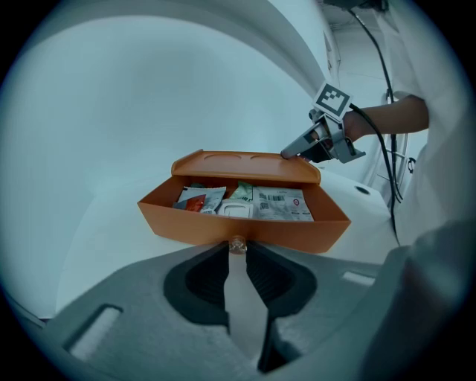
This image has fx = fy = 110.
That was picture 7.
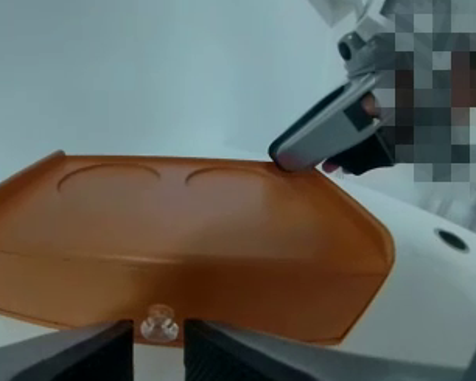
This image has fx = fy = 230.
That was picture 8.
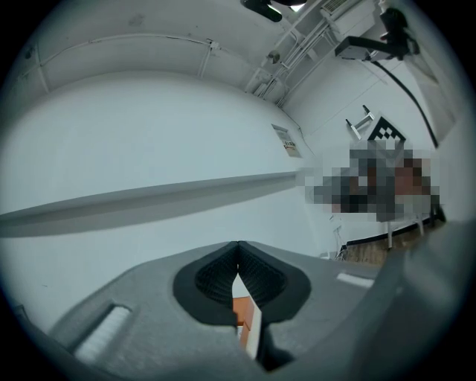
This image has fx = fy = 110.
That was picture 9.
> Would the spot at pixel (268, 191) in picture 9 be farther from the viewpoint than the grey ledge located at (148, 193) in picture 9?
Yes
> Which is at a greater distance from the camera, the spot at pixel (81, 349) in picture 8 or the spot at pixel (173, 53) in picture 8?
The spot at pixel (173, 53) in picture 8
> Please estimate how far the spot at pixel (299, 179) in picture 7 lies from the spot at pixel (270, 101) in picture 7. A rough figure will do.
About 0.59 m
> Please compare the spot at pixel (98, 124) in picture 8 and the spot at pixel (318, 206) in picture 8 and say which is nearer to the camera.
The spot at pixel (318, 206) in picture 8
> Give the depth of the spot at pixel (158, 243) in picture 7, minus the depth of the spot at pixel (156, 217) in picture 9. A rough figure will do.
-0.40 m
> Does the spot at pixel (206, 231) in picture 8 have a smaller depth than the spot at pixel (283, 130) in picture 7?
Yes
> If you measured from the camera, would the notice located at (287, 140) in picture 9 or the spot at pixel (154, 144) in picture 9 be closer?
The spot at pixel (154, 144) in picture 9
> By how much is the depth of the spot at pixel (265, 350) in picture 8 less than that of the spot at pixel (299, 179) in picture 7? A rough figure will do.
0.08 m
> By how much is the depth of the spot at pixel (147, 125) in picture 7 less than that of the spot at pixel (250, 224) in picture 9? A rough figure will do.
0.58 m
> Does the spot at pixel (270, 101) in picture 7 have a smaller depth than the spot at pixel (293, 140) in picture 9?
Yes
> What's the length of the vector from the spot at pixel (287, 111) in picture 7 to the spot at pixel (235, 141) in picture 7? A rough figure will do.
About 0.48 m
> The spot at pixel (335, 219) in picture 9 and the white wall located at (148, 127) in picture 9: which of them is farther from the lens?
The spot at pixel (335, 219) in picture 9
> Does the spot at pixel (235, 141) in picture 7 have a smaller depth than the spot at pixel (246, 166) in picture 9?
Yes
